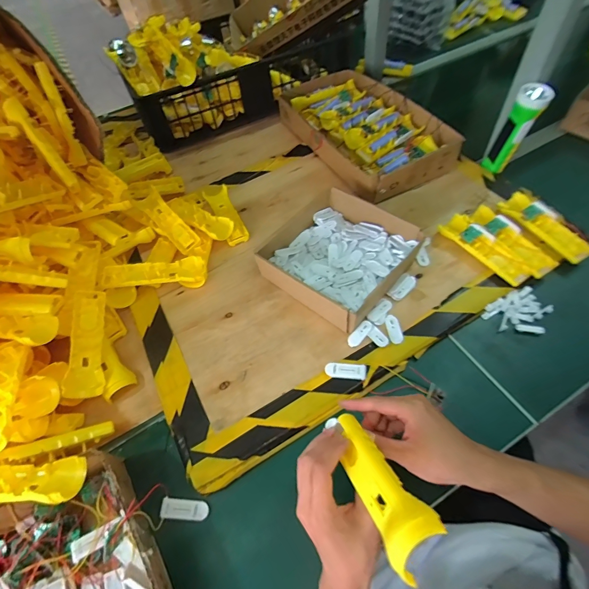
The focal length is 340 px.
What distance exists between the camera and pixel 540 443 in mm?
1217

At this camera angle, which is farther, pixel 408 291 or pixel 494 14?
pixel 494 14

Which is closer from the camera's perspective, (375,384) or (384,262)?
(375,384)

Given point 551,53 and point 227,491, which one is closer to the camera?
point 227,491

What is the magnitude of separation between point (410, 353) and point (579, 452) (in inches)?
45.15

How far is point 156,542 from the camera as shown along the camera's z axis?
0.407 m

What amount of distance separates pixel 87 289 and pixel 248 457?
36.9 centimetres

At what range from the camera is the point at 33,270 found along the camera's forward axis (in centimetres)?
50.8

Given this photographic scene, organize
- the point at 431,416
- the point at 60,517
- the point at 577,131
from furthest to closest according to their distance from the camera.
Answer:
the point at 577,131 > the point at 60,517 > the point at 431,416

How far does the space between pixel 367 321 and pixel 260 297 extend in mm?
184

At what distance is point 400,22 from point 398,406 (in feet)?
3.908

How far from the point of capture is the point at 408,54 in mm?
1112

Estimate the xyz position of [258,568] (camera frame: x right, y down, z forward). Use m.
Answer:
(-0.042, 0.321, 0.394)

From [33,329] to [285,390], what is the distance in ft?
1.213

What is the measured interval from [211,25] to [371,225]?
103.9cm

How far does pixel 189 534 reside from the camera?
0.409m

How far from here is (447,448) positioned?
0.351 metres

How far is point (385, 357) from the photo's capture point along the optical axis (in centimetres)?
50.0

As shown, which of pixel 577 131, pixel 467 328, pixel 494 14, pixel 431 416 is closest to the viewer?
pixel 431 416

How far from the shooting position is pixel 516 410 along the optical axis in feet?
1.541

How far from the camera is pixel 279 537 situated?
0.409 metres

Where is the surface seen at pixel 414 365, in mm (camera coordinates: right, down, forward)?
(181, 106, 506)

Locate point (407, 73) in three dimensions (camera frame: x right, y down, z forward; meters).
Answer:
(0.327, -0.640, 0.976)
